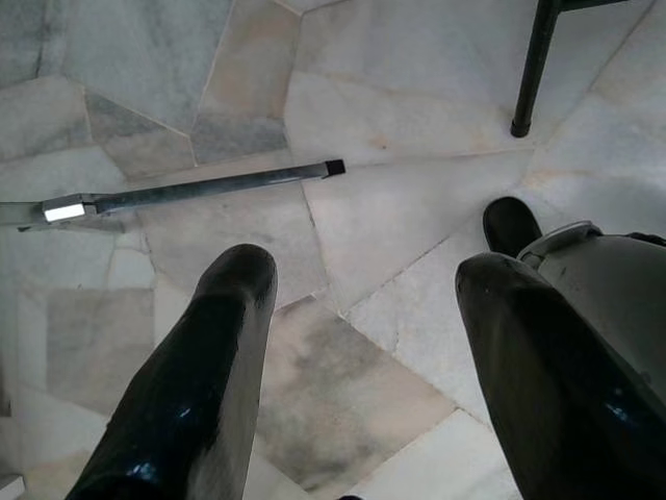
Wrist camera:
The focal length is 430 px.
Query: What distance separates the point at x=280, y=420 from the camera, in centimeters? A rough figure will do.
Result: 73 centimeters
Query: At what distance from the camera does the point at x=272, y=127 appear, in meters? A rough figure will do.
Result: 0.66 meters
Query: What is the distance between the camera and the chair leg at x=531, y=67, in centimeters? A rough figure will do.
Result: 47 centimeters
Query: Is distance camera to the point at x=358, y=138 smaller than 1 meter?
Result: yes
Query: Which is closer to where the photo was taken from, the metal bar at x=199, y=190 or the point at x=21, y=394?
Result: the metal bar at x=199, y=190
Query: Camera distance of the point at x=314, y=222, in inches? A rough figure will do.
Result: 26 inches
